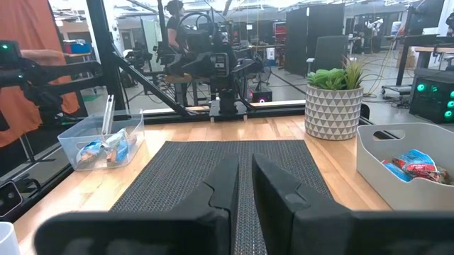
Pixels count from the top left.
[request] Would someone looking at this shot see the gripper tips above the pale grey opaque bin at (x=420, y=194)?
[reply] Yes.
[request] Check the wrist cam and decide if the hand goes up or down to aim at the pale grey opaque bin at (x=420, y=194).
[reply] Shift down.
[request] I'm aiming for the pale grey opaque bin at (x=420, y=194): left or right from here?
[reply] Right, as far as I can tell.
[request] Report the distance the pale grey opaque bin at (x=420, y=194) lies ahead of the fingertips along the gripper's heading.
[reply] 5 inches more.
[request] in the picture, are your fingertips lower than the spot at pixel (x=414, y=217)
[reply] No.
